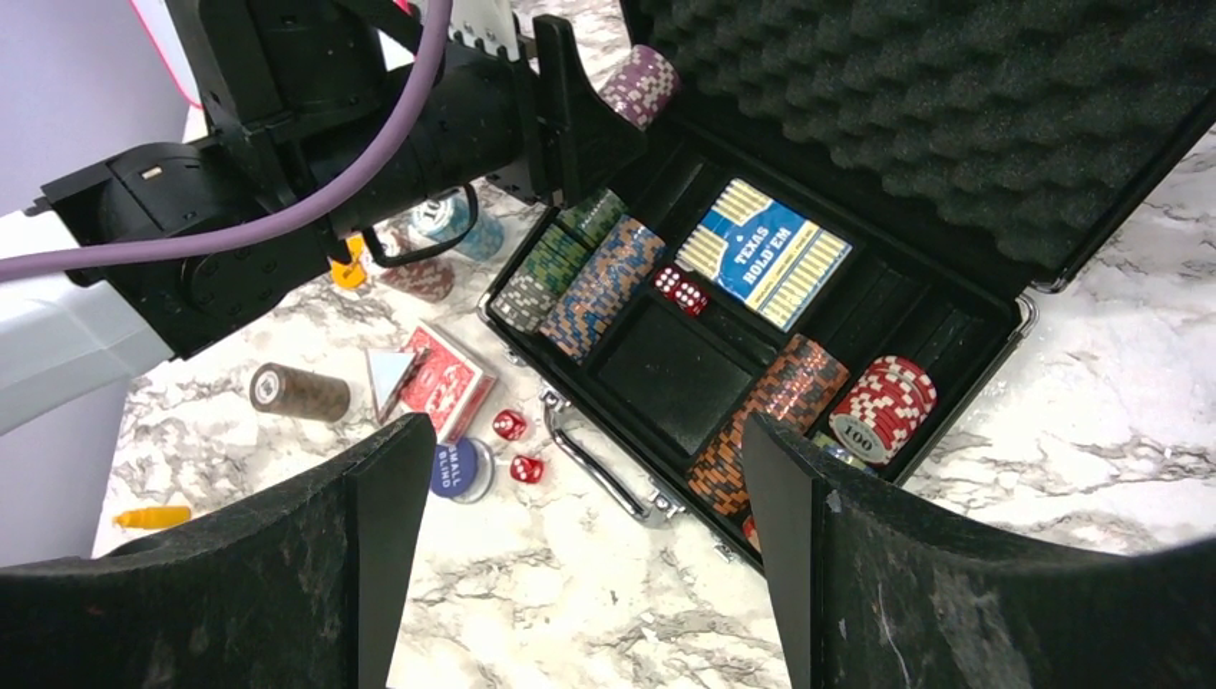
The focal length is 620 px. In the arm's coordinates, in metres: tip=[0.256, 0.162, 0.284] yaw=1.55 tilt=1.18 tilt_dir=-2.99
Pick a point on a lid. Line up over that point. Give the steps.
Lid: pixel (990, 122)
Going straight down, the gripper lands at: (775, 483)
Error right in the picture ≈ 0.126 m
Error up in the picture ≈ 0.148 m
Picture right, in the arm's axes = (cos(yaw), sin(yaw)) = (cos(1.55), sin(1.55)) = (0.021, 1.000)
Picture up, in the arm's axes = (-sin(yaw), cos(yaw)) = (-1.000, 0.021)
Move = error right * picture right + error up * picture up = 0.126 * (0.021, 1.000) + 0.148 * (-1.000, 0.021) = (-0.145, 0.129) m
Goal = tip + move = (0.256, 0.162) + (-0.145, 0.129) = (0.111, 0.291) m
Length of the move = sqrt((-0.145)^2 + 0.129^2) = 0.194 m
Lined up before the move (within 0.02 m)? 0.194 >= 0.02, so no
